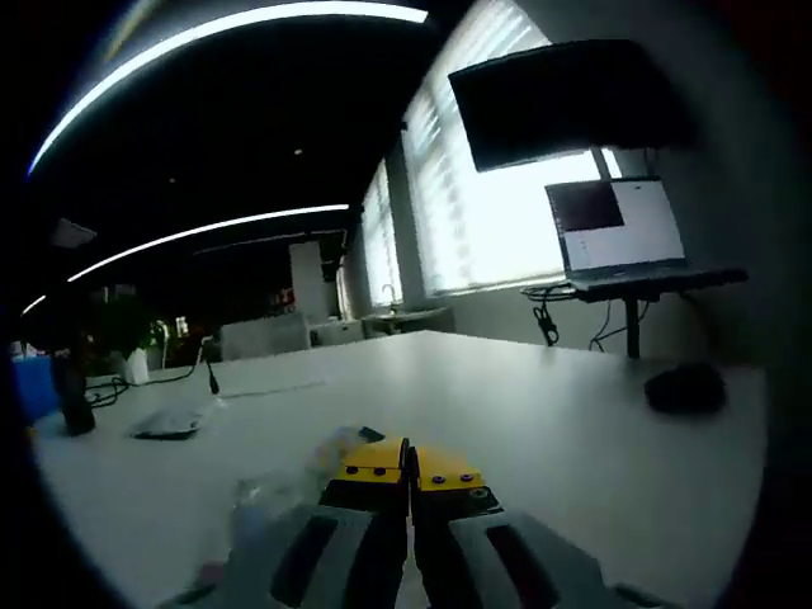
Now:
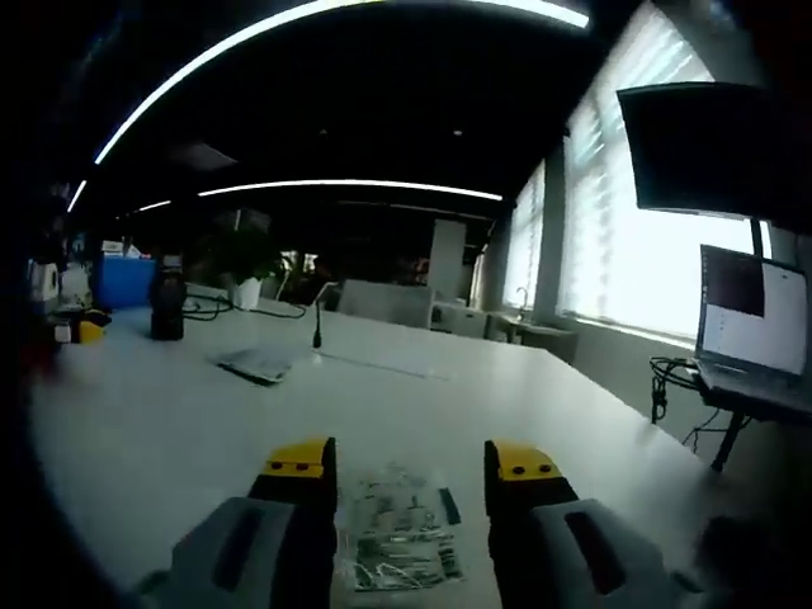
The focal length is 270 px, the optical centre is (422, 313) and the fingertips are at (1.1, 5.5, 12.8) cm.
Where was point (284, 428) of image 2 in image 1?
[217, 467]
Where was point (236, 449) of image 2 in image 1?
[185, 502]
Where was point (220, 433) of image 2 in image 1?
[165, 493]
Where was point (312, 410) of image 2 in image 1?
[234, 445]
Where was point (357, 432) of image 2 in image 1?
[284, 446]
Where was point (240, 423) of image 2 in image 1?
[178, 478]
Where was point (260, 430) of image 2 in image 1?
[197, 478]
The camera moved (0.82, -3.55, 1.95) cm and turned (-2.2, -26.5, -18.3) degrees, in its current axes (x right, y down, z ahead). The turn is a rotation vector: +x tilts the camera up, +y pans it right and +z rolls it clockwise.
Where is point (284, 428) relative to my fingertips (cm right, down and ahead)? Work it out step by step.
In image 1: (217, 467)
Lens distortion: too large to triangulate
Estimated depth ~ 24.3 cm
Right of the camera ~ -14.7 cm
Down from the camera ~ 12.3 cm
Offset = (right, down, depth) - fingertips = (-14.7, 12.3, 24.3) - (1.1, 5.5, 12.8) = (-15.8, 6.8, 11.5) cm
Between the fingers? no
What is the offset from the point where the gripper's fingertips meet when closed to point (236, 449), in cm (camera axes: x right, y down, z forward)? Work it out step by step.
In image 1: (185, 502)
Lens distortion: too large to triangulate
Estimated depth ~ 17.9 cm
Right of the camera ~ -16.9 cm
Down from the camera ~ 12.4 cm
Offset = (right, down, depth) - fingertips = (-16.9, 12.4, 17.9) - (1.1, 5.5, 12.8) = (-18.0, 6.9, 5.1) cm
Between the fingers? no
